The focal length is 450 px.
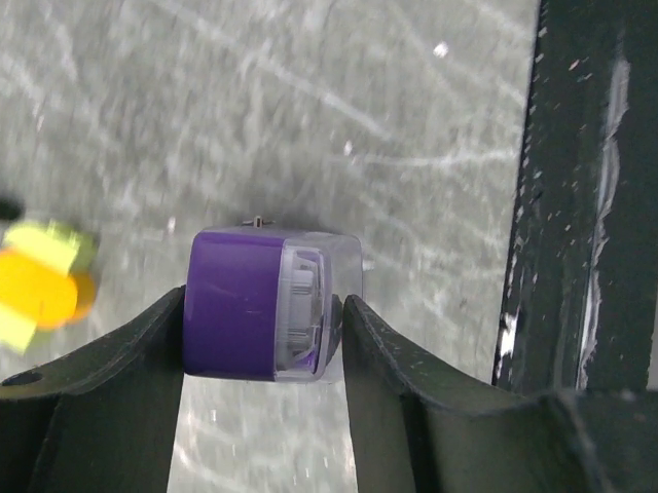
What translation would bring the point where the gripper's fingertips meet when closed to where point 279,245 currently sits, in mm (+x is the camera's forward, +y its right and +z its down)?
(-22, 6, -19)

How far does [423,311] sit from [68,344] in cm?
26.2

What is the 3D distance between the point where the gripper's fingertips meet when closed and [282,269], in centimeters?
2.9

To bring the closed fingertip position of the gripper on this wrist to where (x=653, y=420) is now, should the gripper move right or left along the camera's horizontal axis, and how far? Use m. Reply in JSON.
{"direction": "right", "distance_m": 0.044}

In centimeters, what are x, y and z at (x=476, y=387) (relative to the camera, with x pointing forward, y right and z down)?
(7.8, 2.5, 2.4)

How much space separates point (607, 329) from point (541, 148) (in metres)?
0.147

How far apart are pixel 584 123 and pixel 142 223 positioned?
346mm

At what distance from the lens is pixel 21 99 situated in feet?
0.993

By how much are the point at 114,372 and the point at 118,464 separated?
0.056ft

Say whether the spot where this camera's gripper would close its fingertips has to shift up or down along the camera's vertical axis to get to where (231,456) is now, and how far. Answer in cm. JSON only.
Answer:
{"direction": "down", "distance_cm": 13.5}

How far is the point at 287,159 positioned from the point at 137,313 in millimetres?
158

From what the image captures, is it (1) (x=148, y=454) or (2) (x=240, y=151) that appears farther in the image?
(2) (x=240, y=151)

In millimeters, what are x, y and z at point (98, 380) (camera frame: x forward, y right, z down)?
(71, -39, 23)

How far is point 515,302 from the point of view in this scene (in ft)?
1.154

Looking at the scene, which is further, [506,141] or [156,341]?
[506,141]

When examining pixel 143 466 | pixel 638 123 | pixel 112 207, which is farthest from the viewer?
pixel 638 123

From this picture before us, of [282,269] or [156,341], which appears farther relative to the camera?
[282,269]

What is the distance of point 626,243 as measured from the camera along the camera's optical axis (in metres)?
0.361

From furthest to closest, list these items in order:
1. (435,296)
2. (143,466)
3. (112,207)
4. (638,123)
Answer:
(638,123) > (435,296) > (112,207) > (143,466)

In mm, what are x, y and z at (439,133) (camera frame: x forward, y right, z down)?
(348, 83, -87)

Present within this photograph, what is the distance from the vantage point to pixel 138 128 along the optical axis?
1.032ft

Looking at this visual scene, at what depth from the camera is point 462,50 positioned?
35.3 centimetres

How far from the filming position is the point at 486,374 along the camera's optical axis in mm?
347

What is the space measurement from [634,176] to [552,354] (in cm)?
15.3

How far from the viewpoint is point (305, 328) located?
122 millimetres

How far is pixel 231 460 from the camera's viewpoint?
1.039ft

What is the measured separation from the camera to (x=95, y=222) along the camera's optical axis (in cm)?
30.8
